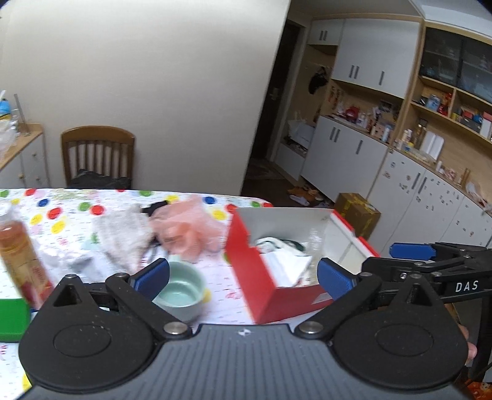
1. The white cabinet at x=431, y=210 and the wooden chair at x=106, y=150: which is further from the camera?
The white cabinet.
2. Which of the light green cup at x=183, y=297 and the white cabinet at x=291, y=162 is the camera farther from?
That would be the white cabinet.
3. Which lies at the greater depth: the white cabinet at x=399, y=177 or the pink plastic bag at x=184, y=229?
The white cabinet sits farther back.
